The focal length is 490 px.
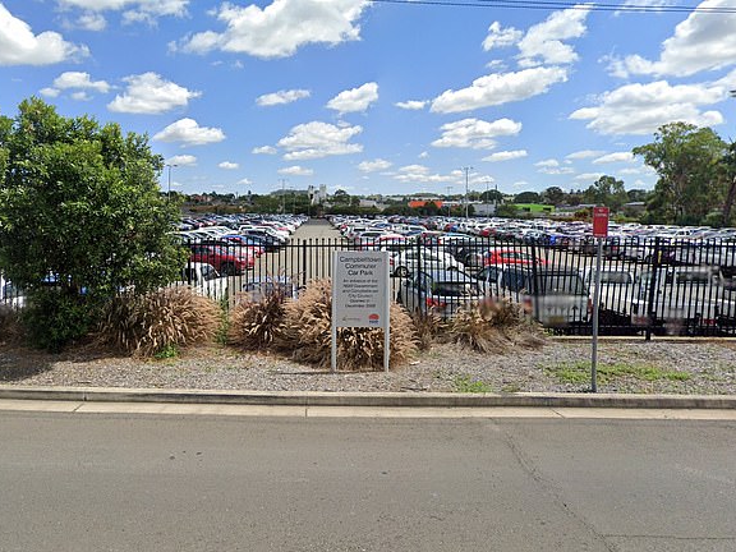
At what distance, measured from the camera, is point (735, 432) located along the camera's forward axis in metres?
5.09

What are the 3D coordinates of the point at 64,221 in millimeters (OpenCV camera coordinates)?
(-3916, -699, 6227)

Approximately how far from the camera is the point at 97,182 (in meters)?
6.37

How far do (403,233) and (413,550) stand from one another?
37.4 metres

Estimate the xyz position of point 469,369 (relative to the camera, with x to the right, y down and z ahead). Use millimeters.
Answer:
(1419, 1317, 6911)

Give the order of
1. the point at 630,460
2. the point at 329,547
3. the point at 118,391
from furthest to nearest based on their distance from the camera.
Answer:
the point at 118,391 → the point at 630,460 → the point at 329,547

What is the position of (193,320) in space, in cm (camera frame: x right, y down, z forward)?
(-280, 71, 779)

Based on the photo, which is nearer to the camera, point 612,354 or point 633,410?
point 633,410

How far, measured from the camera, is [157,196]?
7.31 meters

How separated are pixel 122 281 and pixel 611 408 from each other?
6.63m

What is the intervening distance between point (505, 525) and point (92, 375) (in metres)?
5.44

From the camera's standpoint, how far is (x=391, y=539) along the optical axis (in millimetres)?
3050

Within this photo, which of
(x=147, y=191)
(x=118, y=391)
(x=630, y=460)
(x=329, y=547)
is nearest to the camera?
(x=329, y=547)

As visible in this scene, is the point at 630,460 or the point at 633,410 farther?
the point at 633,410

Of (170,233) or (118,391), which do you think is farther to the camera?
(170,233)

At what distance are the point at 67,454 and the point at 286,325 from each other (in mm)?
3824

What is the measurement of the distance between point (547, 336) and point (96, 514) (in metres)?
7.45

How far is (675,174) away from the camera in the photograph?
64.0m

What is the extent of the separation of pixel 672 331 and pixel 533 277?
2732 millimetres

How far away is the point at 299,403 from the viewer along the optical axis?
5.67m

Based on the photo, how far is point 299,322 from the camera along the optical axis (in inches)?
295

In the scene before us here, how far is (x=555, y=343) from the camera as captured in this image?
8589 millimetres

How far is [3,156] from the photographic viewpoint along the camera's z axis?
629cm
